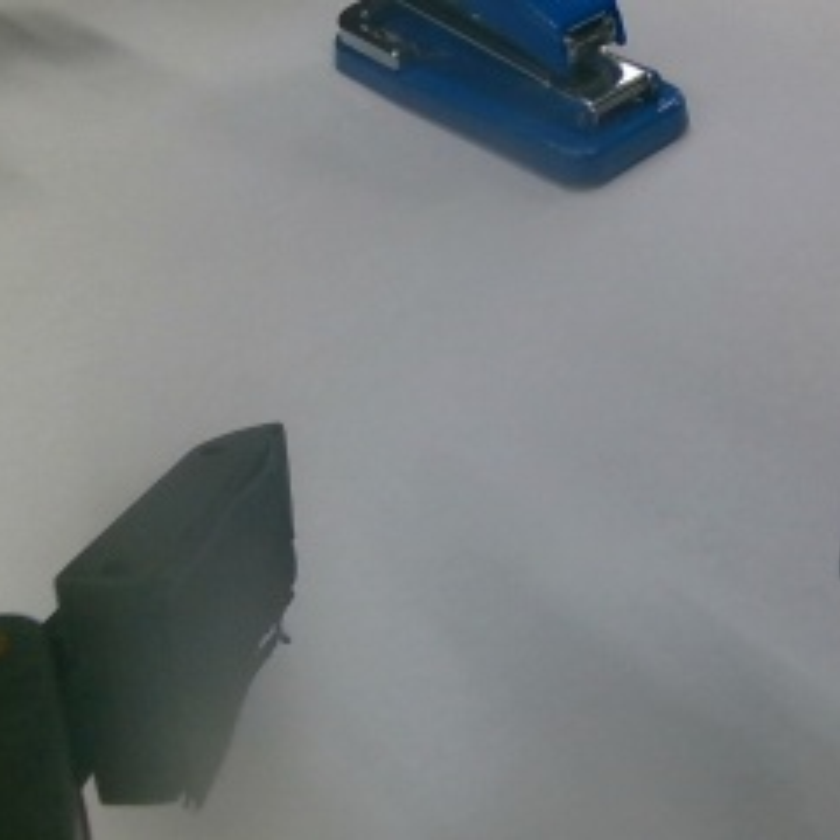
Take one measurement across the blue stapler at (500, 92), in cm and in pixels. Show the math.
Physical size ≈ 9.8 cm
Edges: (383, 92), (680, 92)
Apparent size = 680 - 383 = 297 px
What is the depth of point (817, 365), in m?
0.17
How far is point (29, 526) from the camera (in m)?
0.16
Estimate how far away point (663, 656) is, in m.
0.13
